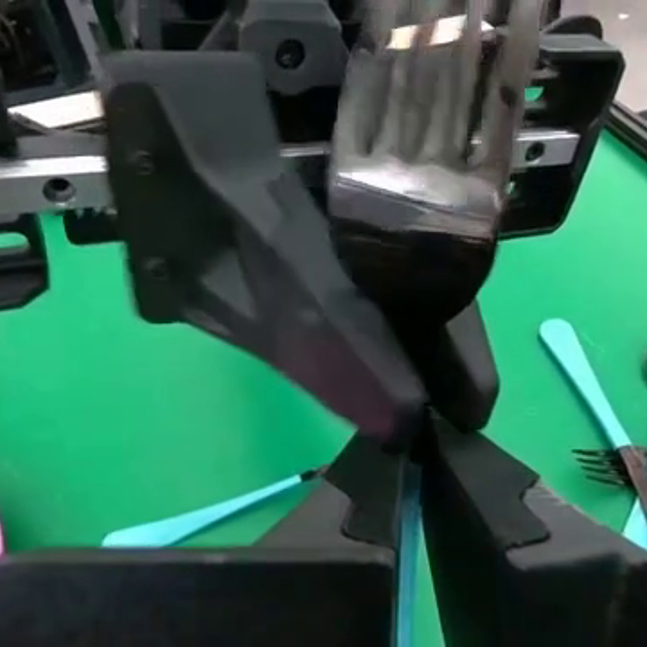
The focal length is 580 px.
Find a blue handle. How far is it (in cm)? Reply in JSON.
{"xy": [558, 335], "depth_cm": 37.8}
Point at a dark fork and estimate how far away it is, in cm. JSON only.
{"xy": [617, 468], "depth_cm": 31.5}
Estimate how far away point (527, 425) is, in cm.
34.0
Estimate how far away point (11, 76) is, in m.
2.37
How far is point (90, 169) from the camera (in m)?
0.12
